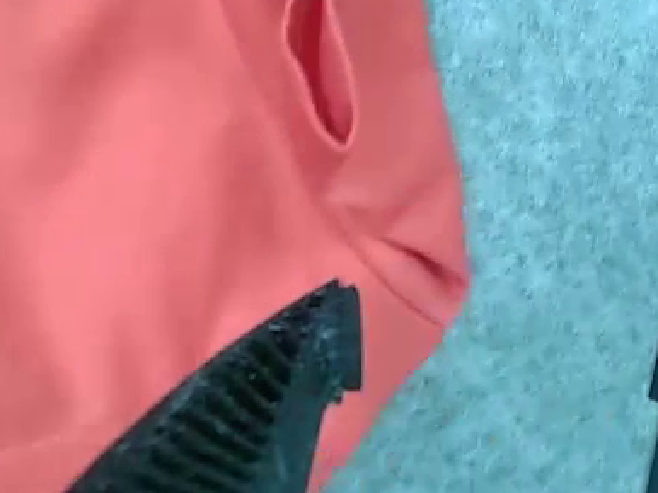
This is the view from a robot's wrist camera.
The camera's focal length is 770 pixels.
In camera coordinates, the spot at (372, 311) has a depth of 18.9 centimeters.
From where the picture was taken, the spot at (565, 342) is about 20.9 centimeters away.
Relative to the camera, the spot at (113, 285) sits at a depth of 17.3 centimeters.
The distance from the camera to the spot at (363, 401) exceeds that to the spot at (343, 38) by 3.0 centimeters.
The extra depth of the spot at (55, 31) over the spot at (307, 353) is 4.3 centimeters.
